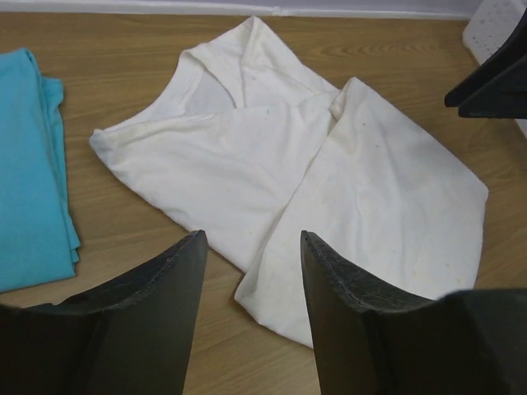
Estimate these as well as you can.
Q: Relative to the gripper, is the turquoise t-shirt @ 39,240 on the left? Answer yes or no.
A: Yes
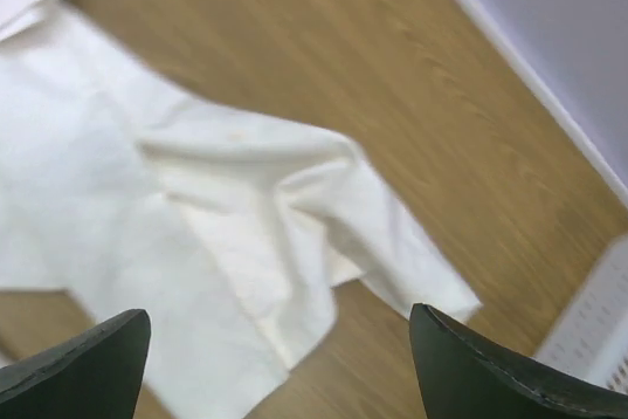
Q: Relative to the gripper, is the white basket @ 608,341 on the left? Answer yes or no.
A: No
